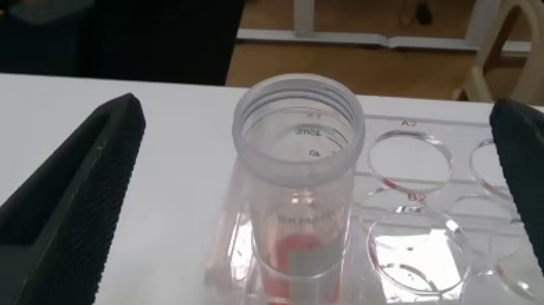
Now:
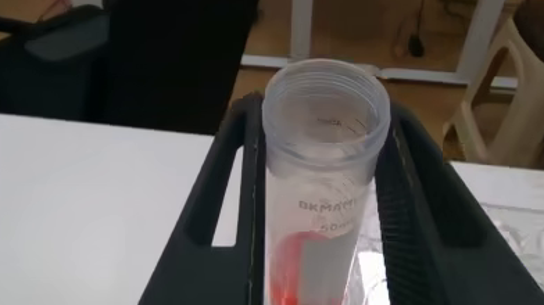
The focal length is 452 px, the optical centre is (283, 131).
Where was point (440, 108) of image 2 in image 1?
[450, 75]
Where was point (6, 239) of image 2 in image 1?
out of view
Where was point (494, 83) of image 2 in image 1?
[506, 47]
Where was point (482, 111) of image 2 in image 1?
[493, 76]
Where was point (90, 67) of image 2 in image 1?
[80, 32]
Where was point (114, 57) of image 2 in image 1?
[103, 19]
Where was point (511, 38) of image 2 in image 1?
out of view
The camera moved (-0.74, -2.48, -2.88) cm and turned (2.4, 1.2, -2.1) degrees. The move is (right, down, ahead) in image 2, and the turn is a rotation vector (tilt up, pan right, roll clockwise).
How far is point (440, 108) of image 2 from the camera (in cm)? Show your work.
In image 1: (450, 75)
Lens distortion: small
Corrected for the turn = (450, 75) rotated by (-2.4, -1.2, 2.1) degrees = (440, 100)
Shift in y = 100 - 108 = -8 px, too small to triangulate
Estimated depth ~ 151.6 cm
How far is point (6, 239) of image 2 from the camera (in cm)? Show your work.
In image 1: out of view, so can't triangulate
Estimated depth ~ 26.7 cm
